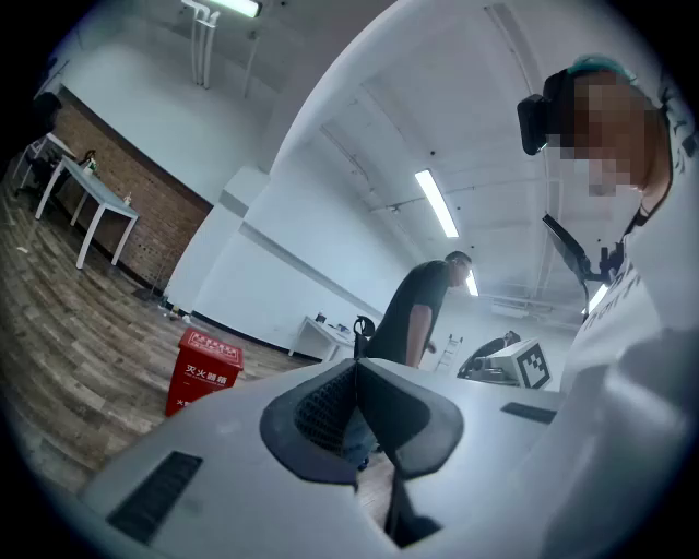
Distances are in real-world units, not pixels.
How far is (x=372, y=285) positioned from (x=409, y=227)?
1.439 meters

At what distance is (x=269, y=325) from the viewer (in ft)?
7.779

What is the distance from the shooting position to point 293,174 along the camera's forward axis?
2.194 metres

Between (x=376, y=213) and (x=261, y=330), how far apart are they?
117.22 inches

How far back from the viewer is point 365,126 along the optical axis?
1.814m

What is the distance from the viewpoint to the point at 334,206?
8.823 feet

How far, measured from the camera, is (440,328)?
15.273 feet

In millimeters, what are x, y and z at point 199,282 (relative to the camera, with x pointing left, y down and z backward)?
(1921, 49, -1627)

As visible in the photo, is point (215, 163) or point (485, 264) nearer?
point (215, 163)

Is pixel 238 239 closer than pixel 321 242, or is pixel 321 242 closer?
pixel 238 239

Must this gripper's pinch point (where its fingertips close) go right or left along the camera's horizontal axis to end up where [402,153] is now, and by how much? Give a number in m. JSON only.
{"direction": "right", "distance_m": 0.692}

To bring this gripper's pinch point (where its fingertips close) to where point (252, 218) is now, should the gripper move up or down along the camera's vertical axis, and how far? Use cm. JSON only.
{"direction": "up", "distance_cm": 85.7}

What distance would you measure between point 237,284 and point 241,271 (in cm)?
19.6

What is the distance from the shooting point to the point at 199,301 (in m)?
1.761

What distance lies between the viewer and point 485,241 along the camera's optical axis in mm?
2619

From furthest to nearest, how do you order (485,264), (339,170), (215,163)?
(485,264), (339,170), (215,163)

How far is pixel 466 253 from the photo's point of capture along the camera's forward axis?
3158 millimetres

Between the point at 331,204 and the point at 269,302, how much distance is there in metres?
1.885

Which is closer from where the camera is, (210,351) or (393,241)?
(210,351)

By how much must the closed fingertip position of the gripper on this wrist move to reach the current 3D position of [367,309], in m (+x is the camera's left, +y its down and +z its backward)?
(-0.298, 0.625, -3.424)

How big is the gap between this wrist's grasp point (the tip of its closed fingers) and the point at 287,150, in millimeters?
2413

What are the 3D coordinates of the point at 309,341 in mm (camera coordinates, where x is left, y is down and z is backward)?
(778, 1123, -2790)

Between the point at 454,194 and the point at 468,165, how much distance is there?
0.541 meters

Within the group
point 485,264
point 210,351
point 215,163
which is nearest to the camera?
point 210,351

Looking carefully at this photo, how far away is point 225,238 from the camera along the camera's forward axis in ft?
5.817

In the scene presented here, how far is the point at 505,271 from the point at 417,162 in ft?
9.805

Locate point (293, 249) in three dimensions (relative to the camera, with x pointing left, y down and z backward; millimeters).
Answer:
(897, -431, -2369)
